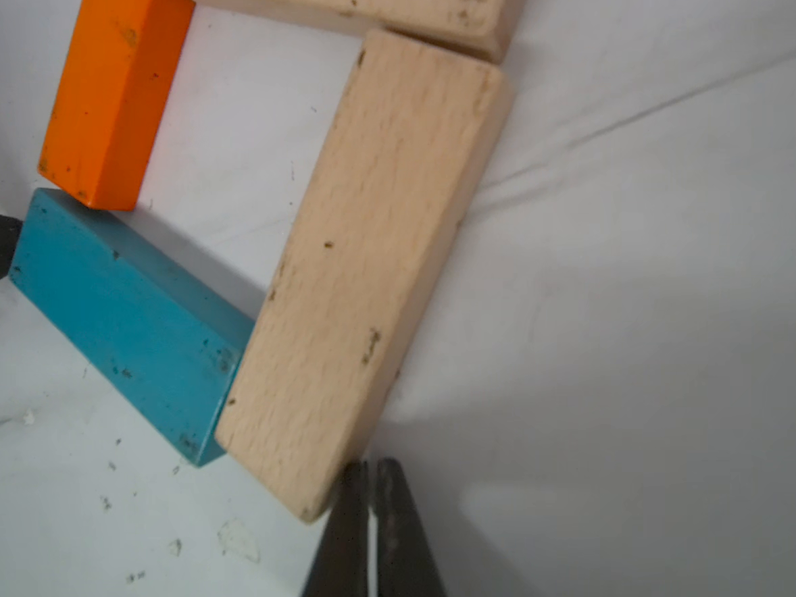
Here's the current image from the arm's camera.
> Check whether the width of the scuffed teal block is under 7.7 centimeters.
Yes.
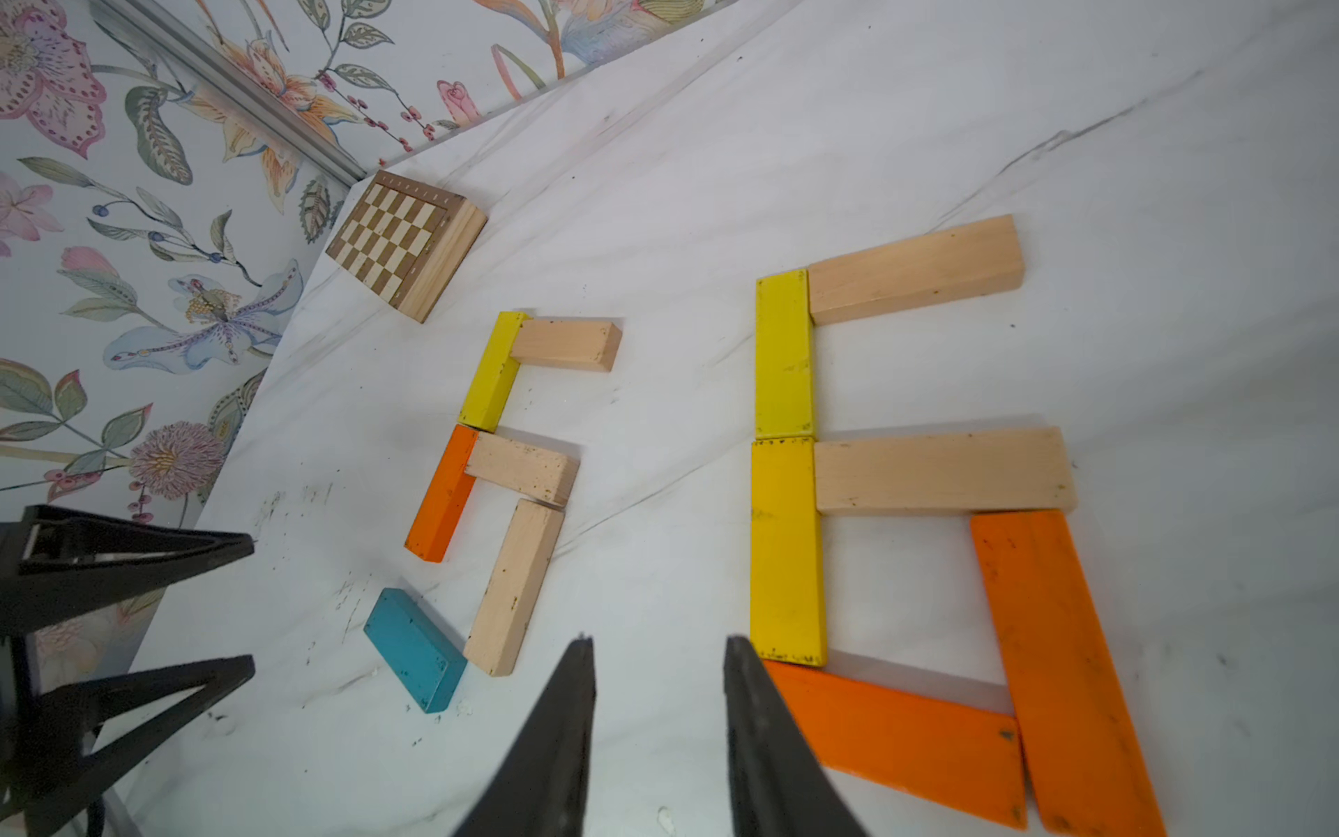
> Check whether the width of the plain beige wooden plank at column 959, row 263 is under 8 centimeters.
Yes.
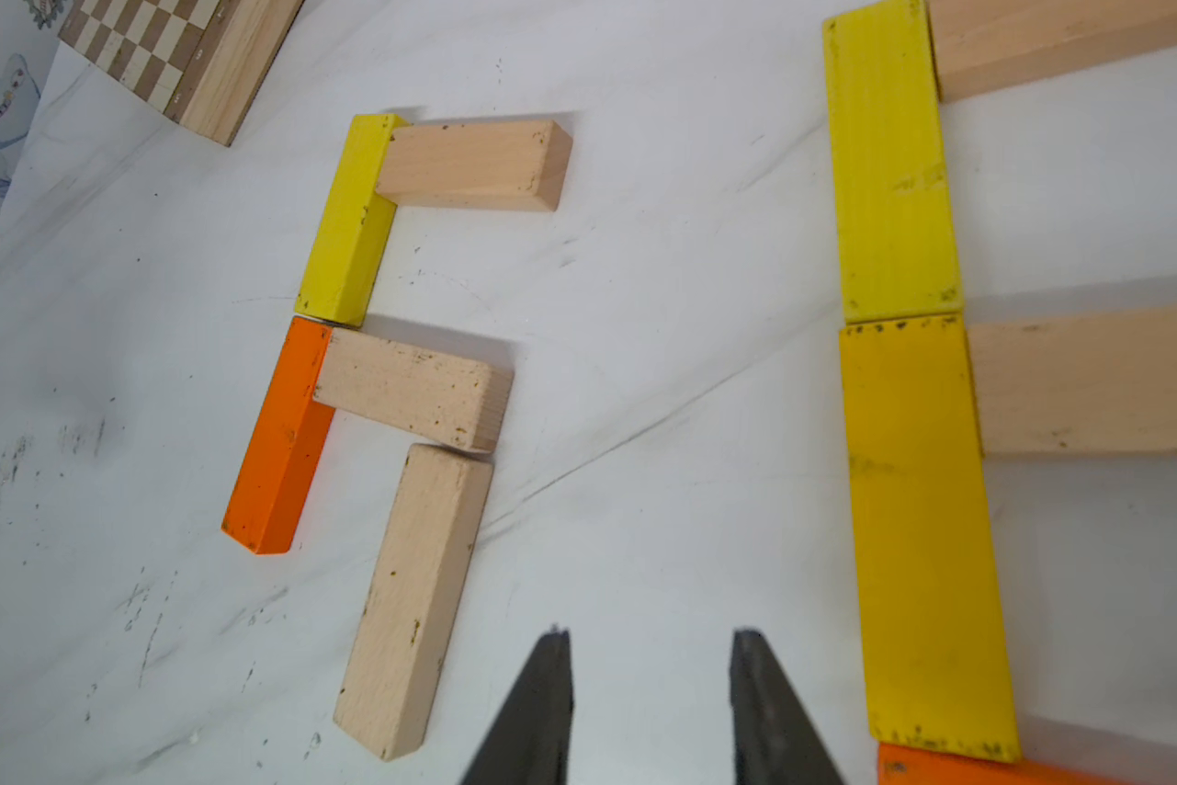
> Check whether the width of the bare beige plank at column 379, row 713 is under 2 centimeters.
No.
